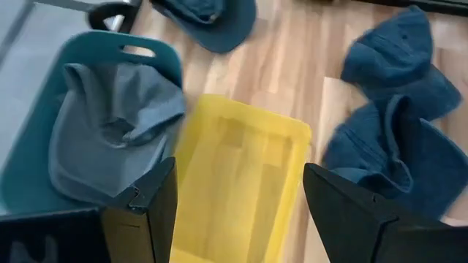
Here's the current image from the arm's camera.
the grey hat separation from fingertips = 34 centimetres
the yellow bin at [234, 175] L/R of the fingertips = left
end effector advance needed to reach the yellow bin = 26 centimetres
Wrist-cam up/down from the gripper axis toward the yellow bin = down
